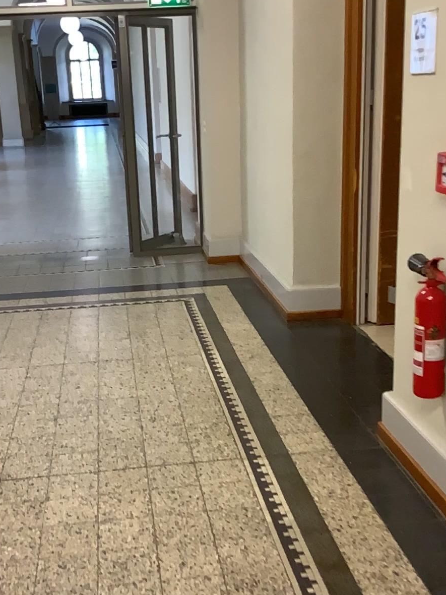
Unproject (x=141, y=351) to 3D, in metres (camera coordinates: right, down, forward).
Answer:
(-0.48, 0.32, 4.76)

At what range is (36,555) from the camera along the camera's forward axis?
8.84 feet

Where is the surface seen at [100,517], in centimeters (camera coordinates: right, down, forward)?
(-45, 81, 293)

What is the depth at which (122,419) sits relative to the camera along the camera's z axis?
3820 mm

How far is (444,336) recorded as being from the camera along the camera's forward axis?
2851 mm

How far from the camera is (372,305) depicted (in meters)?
4.79

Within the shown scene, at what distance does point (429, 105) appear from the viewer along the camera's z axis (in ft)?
9.47

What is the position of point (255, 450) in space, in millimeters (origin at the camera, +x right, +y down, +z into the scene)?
(139, 658, 3466)

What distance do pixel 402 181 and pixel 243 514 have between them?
55.5 inches

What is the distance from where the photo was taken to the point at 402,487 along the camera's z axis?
10.1 feet

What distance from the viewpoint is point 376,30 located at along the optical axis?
186 inches

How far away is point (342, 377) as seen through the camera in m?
4.22

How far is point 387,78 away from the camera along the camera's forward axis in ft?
15.2
